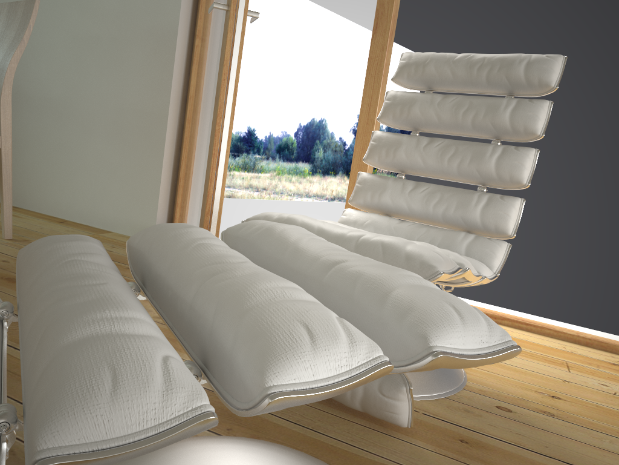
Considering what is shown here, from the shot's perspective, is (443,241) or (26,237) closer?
(443,241)

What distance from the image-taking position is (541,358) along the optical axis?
178cm

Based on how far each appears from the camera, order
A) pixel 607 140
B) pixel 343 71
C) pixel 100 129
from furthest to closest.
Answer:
1. pixel 343 71
2. pixel 100 129
3. pixel 607 140

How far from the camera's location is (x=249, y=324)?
0.48m

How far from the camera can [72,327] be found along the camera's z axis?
1.46ft

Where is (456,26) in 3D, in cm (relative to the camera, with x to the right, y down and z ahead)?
(59, -77, 217)

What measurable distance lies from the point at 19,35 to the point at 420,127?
170 centimetres

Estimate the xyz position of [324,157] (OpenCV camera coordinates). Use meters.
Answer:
(0.66, -2.62, 23.71)

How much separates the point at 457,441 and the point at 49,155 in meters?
2.67

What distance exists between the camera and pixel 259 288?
1.74ft

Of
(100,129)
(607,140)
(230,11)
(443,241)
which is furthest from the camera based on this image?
(100,129)

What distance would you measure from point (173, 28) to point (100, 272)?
2.23 m

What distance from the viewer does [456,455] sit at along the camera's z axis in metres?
1.09

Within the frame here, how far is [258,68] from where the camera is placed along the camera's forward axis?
19787 millimetres

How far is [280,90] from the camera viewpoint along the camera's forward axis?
68.4 ft

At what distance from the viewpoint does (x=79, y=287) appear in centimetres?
54

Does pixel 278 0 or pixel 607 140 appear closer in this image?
pixel 607 140

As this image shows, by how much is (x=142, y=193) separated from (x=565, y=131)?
1.94m

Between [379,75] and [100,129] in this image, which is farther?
[100,129]

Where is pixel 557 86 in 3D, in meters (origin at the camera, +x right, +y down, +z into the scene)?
(0.75, -0.39, 1.63)

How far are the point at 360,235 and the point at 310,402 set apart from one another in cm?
83

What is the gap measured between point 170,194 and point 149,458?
6.58ft

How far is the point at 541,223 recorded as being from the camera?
2.06 metres
